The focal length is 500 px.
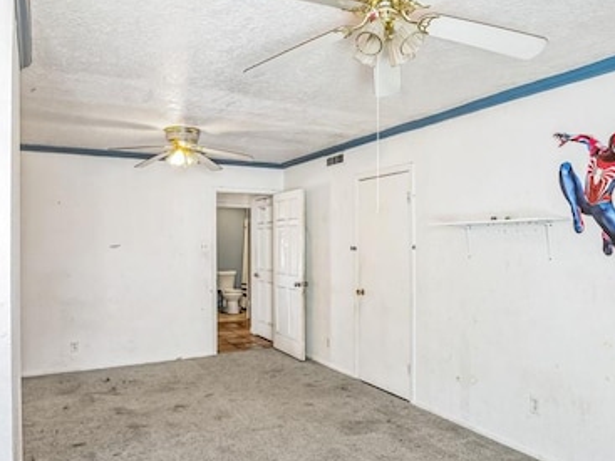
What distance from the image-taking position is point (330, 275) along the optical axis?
5399 millimetres

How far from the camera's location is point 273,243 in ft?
20.7

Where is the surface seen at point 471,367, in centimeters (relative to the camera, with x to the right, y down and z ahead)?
(119, 100, 364)

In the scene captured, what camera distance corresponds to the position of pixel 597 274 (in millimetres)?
2850

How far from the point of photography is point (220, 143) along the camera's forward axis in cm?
510

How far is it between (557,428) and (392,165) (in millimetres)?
2401

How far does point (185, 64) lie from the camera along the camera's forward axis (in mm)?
2766

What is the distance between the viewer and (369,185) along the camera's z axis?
4.80m

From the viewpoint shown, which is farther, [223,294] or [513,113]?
[223,294]

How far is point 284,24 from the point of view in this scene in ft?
7.46

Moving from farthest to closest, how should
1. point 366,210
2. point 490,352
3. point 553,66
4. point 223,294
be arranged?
point 223,294, point 366,210, point 490,352, point 553,66

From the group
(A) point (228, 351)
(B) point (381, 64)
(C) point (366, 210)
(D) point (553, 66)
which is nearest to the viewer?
(B) point (381, 64)

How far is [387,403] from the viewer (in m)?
4.21

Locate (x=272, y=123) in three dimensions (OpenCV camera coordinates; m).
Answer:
(-0.30, -0.90, 4.19)

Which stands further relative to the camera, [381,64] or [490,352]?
[490,352]

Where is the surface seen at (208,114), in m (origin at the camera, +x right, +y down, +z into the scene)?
(-0.78, -0.91, 3.89)

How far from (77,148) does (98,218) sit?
759mm

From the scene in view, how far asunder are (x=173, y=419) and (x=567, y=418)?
2.72 m

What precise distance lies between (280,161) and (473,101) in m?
3.03

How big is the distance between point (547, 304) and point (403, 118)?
1.82 metres

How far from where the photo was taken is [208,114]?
389 centimetres

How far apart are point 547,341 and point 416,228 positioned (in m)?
1.39

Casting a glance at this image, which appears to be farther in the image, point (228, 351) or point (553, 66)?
point (228, 351)
